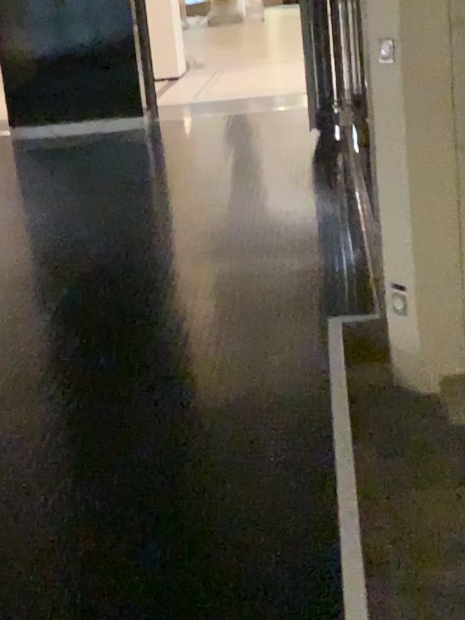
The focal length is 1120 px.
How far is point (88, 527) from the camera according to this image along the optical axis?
3049 millimetres

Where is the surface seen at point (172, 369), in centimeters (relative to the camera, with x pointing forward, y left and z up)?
(396, 21, -21)

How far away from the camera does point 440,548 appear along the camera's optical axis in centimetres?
295

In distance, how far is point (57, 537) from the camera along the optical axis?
3012 mm

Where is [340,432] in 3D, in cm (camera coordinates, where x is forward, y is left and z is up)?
(311, -30, -33)

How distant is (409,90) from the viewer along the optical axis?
366cm

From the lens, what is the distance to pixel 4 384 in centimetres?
398

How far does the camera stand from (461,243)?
149 inches

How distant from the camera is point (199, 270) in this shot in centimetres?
482

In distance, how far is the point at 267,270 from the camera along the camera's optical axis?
476cm

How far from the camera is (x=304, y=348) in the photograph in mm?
3993
